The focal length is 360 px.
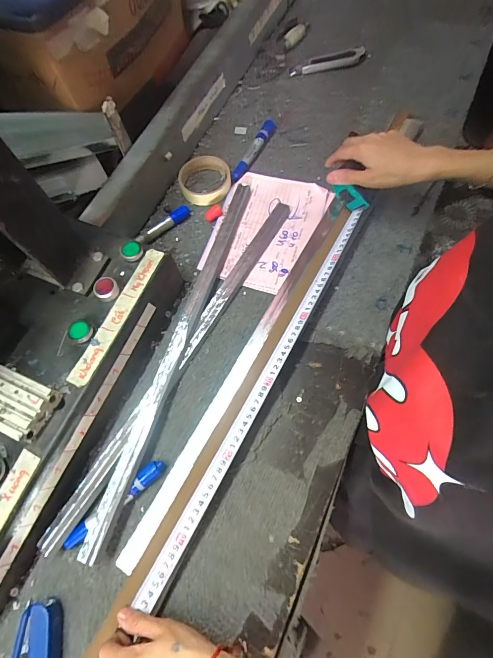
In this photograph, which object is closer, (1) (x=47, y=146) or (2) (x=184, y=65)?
(1) (x=47, y=146)

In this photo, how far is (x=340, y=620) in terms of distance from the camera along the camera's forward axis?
1.125 m

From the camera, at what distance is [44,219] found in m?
0.379

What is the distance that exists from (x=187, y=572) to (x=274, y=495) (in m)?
0.126

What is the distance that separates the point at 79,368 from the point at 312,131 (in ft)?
1.839

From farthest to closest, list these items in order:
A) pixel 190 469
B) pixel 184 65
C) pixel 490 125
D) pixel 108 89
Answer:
pixel 490 125 → pixel 184 65 → pixel 108 89 → pixel 190 469

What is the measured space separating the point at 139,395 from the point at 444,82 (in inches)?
29.94

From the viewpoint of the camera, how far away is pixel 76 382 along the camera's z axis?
16.04 inches

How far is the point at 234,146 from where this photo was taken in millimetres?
648

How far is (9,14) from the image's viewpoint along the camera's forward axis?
0.399 metres

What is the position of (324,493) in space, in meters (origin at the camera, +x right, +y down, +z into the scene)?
(0.092, 0.193, 0.421)

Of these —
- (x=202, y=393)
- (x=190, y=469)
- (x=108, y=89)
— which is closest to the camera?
(x=190, y=469)

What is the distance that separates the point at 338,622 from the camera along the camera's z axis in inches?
44.16

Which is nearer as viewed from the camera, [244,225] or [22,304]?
[22,304]

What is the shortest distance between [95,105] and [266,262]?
1.117 feet

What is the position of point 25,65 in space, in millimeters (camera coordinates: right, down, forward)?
(-280, -334, 453)

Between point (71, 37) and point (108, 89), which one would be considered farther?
point (108, 89)

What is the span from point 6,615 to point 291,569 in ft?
1.049

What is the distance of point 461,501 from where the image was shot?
0.709ft

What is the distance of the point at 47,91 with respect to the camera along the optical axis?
0.482 meters

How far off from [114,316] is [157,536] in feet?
0.844

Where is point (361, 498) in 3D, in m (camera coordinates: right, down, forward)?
(0.138, 0.203, 0.428)

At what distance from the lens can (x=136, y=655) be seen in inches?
12.73
